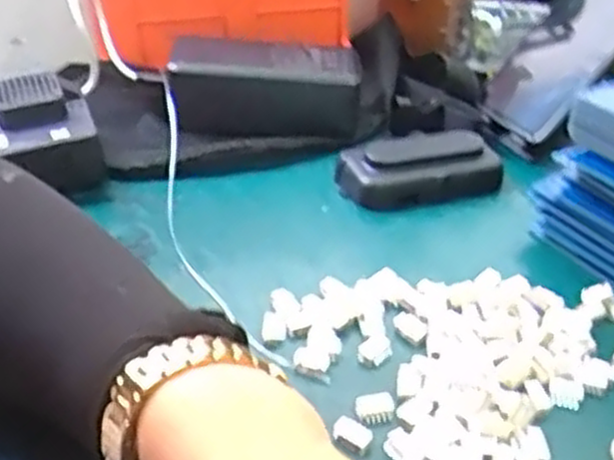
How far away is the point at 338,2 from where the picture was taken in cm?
64.5

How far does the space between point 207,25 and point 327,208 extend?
210 millimetres

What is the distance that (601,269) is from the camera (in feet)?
1.446

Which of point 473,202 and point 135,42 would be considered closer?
point 473,202

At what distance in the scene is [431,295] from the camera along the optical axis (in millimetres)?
411

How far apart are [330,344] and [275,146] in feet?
0.630

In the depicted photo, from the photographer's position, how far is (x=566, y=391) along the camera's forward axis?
0.358 metres

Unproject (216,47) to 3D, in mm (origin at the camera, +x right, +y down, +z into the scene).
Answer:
(-63, -127, 558)

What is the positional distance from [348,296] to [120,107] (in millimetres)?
248

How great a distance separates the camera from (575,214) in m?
0.449

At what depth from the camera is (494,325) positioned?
1.282 feet

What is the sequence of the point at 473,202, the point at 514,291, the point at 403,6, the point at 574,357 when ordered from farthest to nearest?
the point at 403,6, the point at 473,202, the point at 514,291, the point at 574,357

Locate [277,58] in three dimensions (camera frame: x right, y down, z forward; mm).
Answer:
(-20, -120, 557)

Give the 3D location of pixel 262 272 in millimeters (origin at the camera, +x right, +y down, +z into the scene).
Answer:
(-24, 23, 430)

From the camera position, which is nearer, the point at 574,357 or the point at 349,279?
the point at 574,357

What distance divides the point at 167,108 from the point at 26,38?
0.137 meters

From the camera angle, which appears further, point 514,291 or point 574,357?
point 514,291

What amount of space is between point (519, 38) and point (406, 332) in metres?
0.365

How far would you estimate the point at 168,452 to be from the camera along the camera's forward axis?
22.2 cm

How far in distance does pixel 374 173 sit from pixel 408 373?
16.8 centimetres

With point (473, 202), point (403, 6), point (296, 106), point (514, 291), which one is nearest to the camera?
point (514, 291)

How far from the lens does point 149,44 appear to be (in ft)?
2.041

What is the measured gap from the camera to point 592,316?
40.5 centimetres
